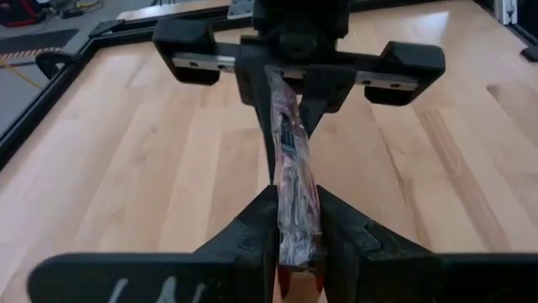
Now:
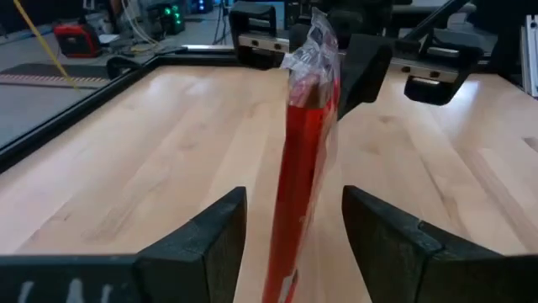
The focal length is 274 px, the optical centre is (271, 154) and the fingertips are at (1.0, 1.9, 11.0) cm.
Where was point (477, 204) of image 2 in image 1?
[433, 182]
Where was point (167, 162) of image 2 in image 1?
[122, 183]
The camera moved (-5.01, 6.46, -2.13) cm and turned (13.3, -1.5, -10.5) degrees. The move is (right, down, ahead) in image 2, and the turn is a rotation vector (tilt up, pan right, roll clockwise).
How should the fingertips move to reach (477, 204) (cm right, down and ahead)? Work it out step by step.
In image 1: (433, 182)
Lens distortion: small
Corrected for the turn = (433, 182) rotated by (-13.3, 1.5, 10.5) degrees = (440, 283)
Shift in y = 283 - 204 = 79 px
Pixels from centre = 283 - 154 = 129 px
Depth = (focal length * move down - pixels from centre * move ahead) / shift = (274 * 6.46 - 129 * (-2.13)) / 79 = (1770.04 - (-274.77)) / 79 = 2044.81 / 79 = 25.9 cm
Right of the camera ~ 19.9 cm
Down from the camera ~ 4.7 cm
From the fingertips = (right, down, depth) - fingertips = (19.9, 4.7, 25.9) - (1.0, 1.9, 11.0) = (18.9, 2.8, 14.9) cm
Is that point where the fingertips would close? no
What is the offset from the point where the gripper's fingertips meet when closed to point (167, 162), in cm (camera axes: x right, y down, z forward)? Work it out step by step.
In image 1: (122, 183)
Lens distortion: small
Corrected for the turn = (122, 183) rotated by (-13.3, 1.5, 10.5) degrees = (117, 220)
Shift in y = 220 - 162 = 58 px
Pixels from centre = 220 - 154 = 66 px
Depth = (focal length * move down - pixels from centre * move ahead) / shift = (274 * 6.46 - 66 * (-2.13)) / 58 = (1770.04 - (-140.58)) / 58 = 1910.62 / 58 = 32.9 cm
Right of the camera = (x - centre x) * depth / focal length = (167 - 271) * 32.9 / 274 = -12.5 cm
Down from the camera = (y - centre y) * depth / focal length = (162 - 154) * 32.9 / 274 = 1.0 cm
From the fingertips = (right, down, depth) - fingertips = (-12.5, 1.0, 32.9) - (1.0, 1.9, 11.0) = (-13.5, -0.9, 21.9) cm
Is that point where the fingertips would close? no
